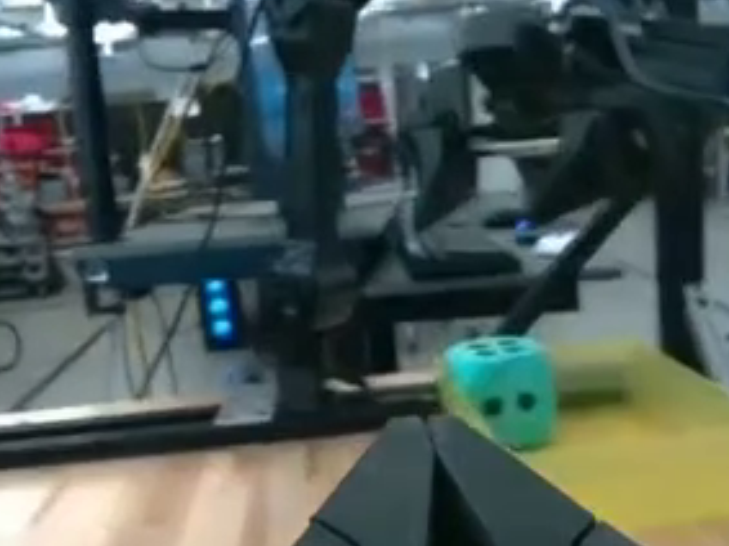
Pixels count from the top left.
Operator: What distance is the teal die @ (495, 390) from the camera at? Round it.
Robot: Roughly 68 cm.
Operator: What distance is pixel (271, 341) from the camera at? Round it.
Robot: Roughly 78 cm.
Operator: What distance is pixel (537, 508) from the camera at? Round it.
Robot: Roughly 8 cm.
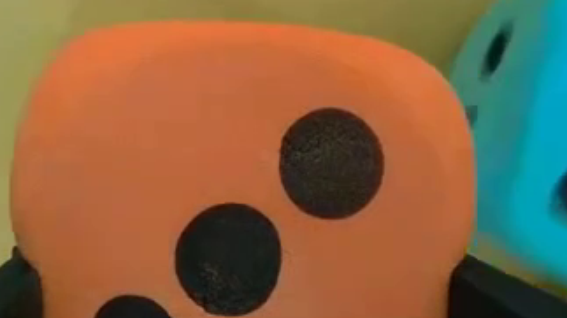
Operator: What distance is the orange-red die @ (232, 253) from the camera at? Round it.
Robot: Roughly 9 cm.
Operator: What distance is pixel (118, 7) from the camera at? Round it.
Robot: Roughly 24 cm.
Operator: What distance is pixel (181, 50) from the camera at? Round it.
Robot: Roughly 9 cm.
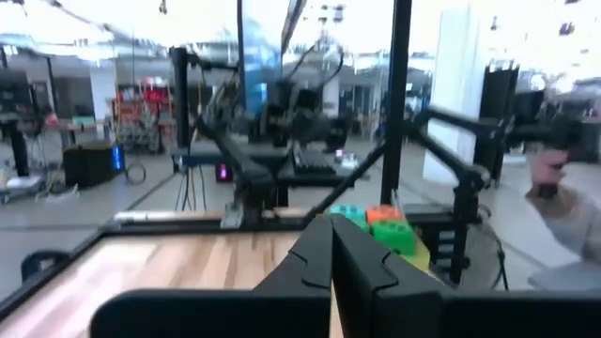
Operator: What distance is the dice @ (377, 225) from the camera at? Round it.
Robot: Roughly 63 cm.
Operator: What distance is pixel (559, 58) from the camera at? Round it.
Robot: Roughly 423 cm.
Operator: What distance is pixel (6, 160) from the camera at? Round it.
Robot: Roughly 430 cm.
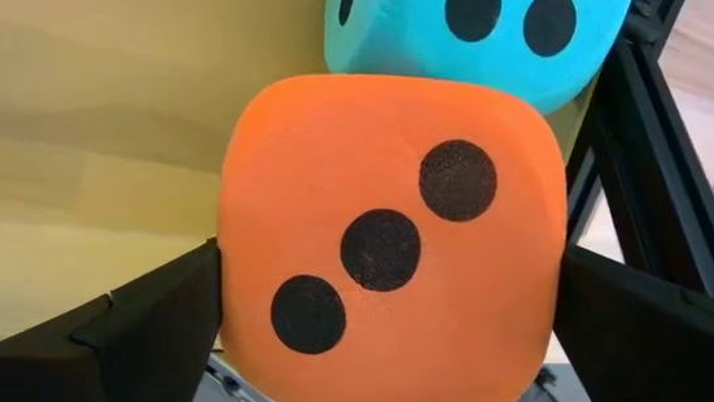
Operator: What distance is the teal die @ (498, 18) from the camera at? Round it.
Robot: Roughly 11 cm.
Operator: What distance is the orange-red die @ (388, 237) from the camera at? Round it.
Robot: Roughly 9 cm.
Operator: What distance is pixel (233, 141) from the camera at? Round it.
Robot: Roughly 9 cm.
